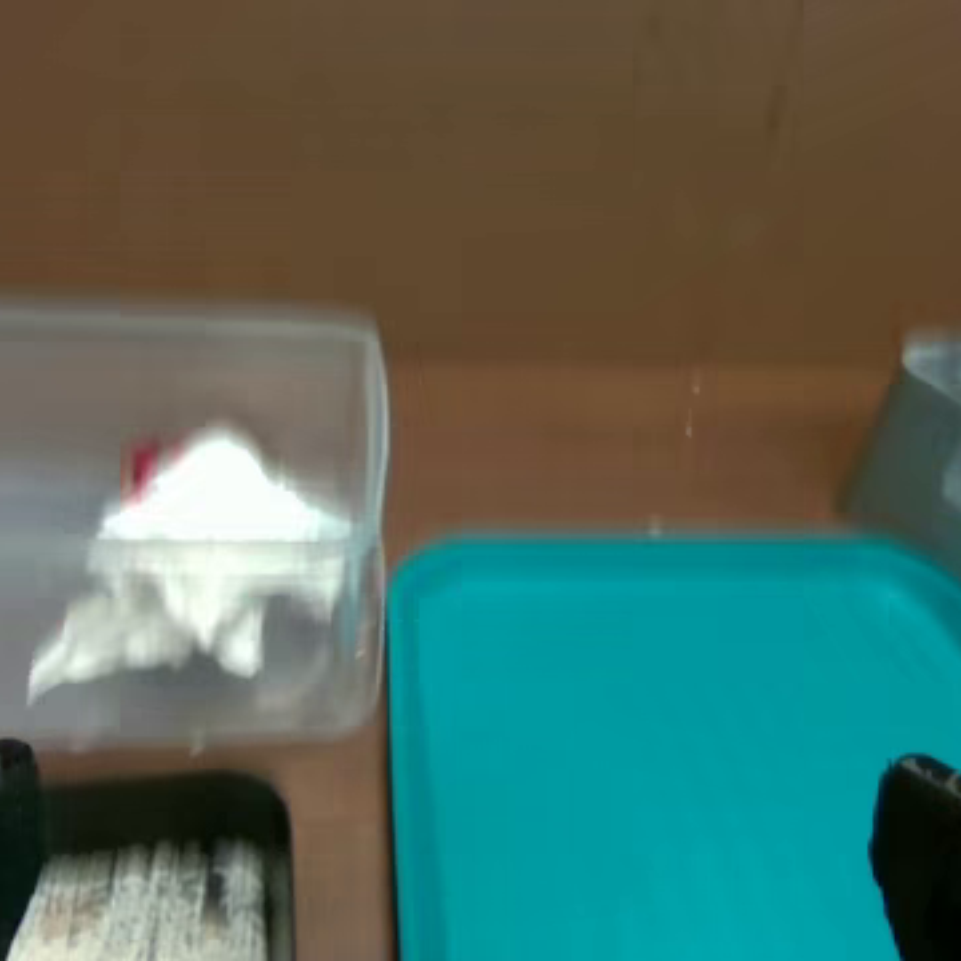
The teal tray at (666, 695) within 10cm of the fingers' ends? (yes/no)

no

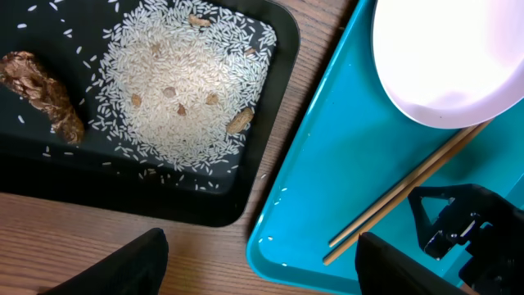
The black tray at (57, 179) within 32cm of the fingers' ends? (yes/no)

yes

